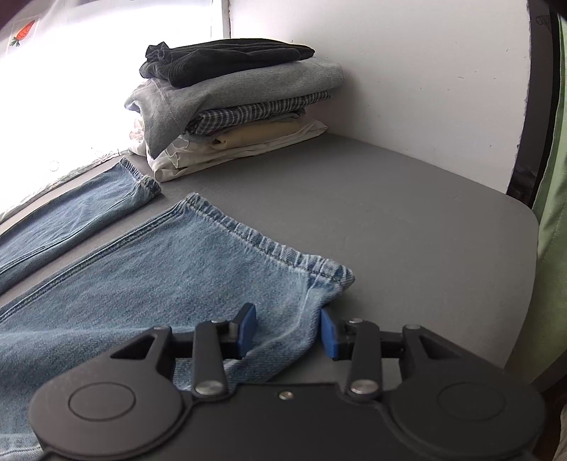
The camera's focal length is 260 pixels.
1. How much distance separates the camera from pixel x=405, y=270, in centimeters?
~19.2 cm
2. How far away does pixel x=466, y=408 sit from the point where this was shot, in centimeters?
~4.1 cm
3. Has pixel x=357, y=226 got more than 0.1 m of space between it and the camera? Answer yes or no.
yes
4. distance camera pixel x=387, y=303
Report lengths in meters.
~0.169 m
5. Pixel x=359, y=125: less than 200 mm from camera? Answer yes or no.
no
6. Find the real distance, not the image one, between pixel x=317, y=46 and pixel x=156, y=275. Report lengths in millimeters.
~494 mm
